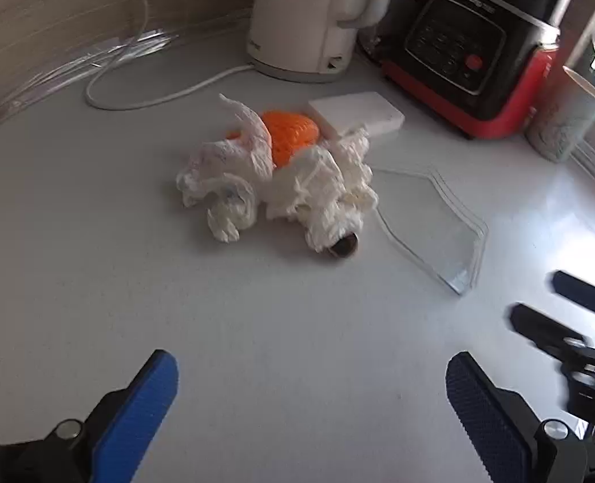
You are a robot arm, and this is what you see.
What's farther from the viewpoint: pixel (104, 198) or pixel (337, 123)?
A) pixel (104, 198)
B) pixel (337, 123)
B
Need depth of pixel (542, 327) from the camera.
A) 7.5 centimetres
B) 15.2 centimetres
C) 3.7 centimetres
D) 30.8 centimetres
B
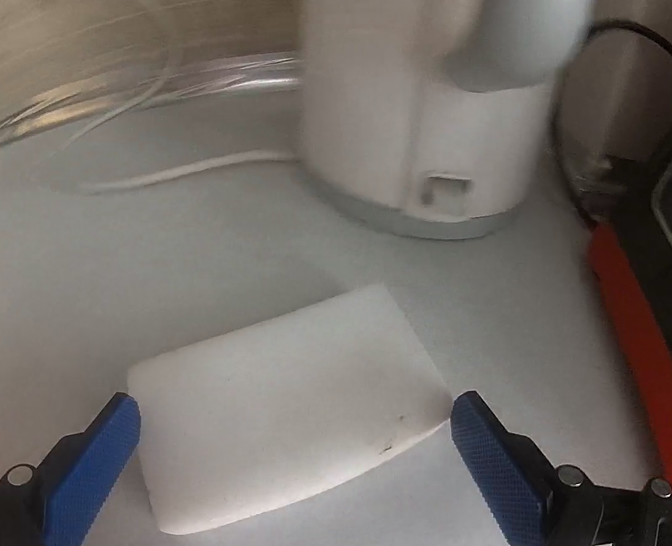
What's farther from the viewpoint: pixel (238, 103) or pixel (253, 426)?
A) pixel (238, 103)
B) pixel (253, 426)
A
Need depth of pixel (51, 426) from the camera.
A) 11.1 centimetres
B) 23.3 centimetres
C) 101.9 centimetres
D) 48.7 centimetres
A
